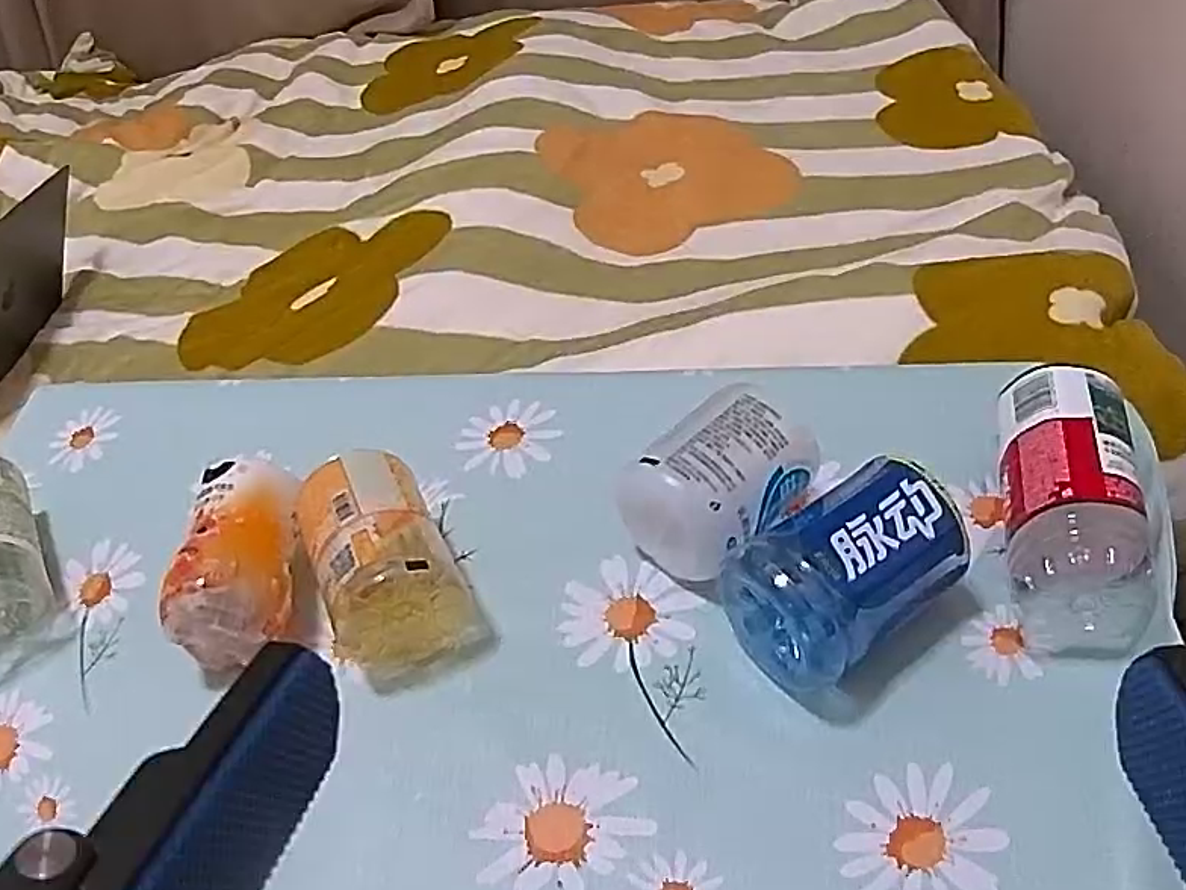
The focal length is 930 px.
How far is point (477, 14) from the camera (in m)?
1.509
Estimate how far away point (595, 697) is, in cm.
36.5
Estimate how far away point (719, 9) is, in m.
1.423
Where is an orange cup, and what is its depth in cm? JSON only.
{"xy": [227, 565], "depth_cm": 34.6}
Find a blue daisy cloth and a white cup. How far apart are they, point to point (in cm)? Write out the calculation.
Blue daisy cloth: pixel (719, 875), depth ≈ 30.7 cm
White cup: pixel (711, 482), depth ≈ 37.7 cm
Difference in the image plane ≈ 13.9 cm
Depth difference = 37.7 - 30.7 = 7.0 cm
Total distance = √(difference in the image plane² + depth difference²) = √(13.9² + 7.0²) = 15.6 cm
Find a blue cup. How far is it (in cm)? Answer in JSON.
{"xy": [847, 572], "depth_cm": 33.8}
